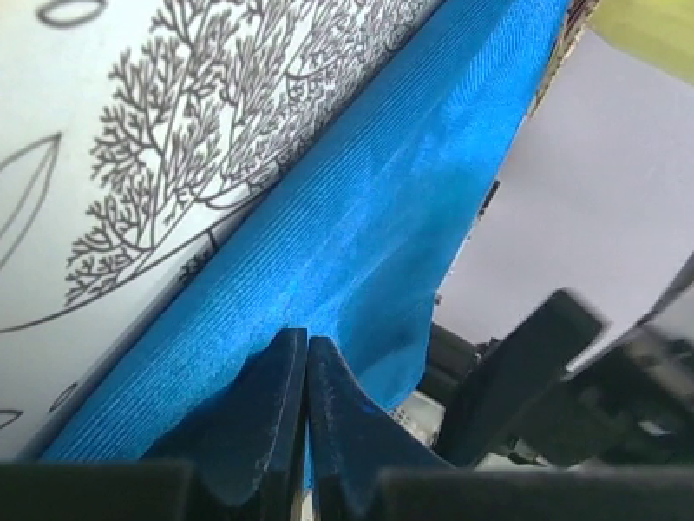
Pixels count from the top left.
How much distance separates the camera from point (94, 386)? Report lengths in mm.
about 76 millimeters
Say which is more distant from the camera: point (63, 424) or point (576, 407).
point (576, 407)
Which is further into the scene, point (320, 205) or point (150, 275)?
point (320, 205)
